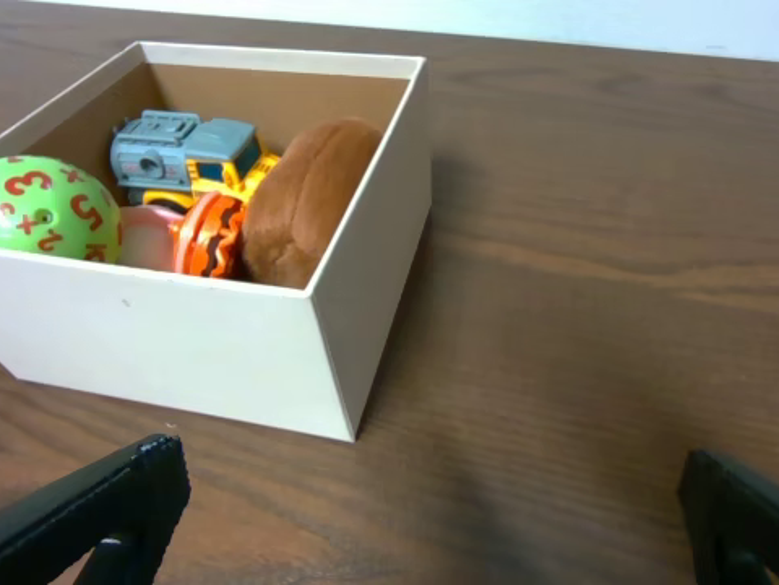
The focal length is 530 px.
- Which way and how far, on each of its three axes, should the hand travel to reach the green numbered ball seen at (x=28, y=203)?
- 166 millimeters left, then 14 millimeters up, then 137 millimeters forward
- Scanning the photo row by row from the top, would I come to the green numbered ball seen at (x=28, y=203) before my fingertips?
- yes
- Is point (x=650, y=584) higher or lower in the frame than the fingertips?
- lower
